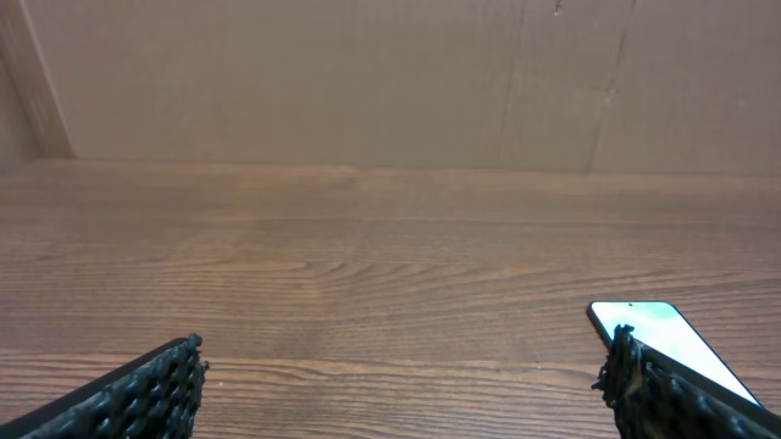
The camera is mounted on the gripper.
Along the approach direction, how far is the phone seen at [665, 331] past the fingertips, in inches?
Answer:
In the gripper's forward direction, the gap from the tips to the phone seen at [665, 331] measures 6.9 in.
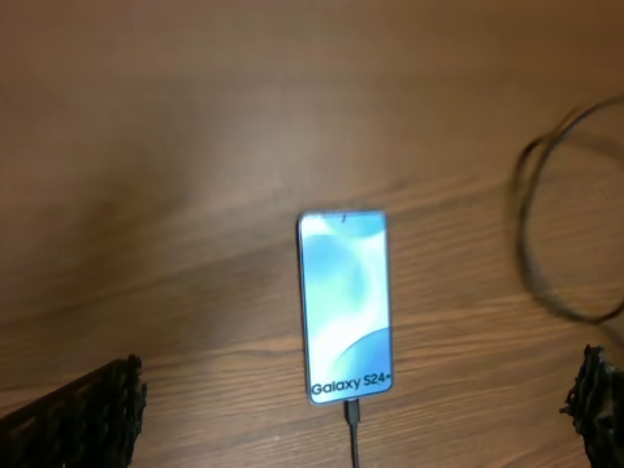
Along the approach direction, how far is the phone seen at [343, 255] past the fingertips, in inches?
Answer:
In the gripper's forward direction, the gap from the tips to the phone seen at [343, 255] measures 9.2 in.
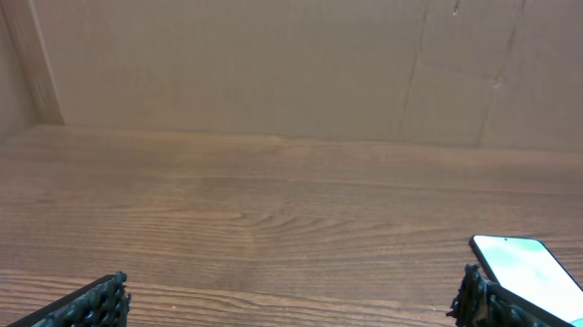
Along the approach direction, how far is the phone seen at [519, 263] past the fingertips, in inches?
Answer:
In the gripper's forward direction, the gap from the tips to the phone seen at [519, 263] measures 7.3 in.
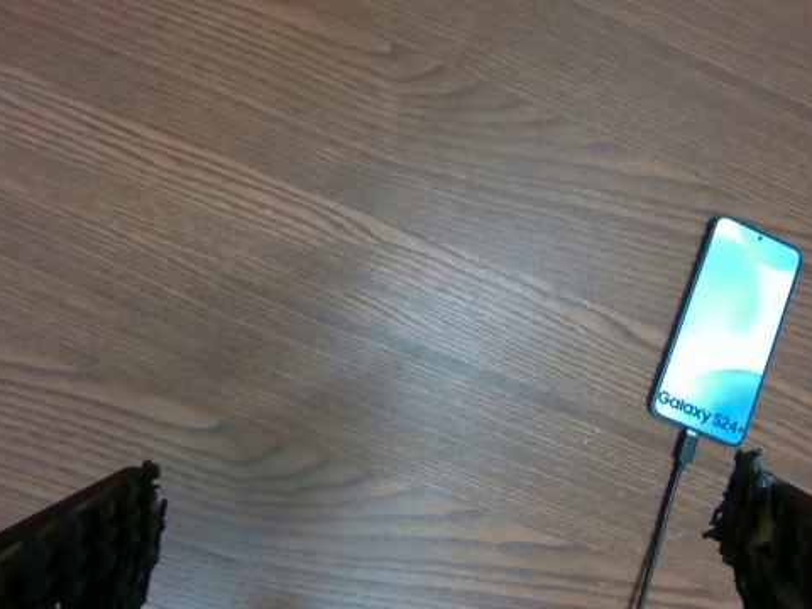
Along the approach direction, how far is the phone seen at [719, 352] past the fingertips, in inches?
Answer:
In the gripper's forward direction, the gap from the tips to the phone seen at [719, 352] measures 10.7 in.
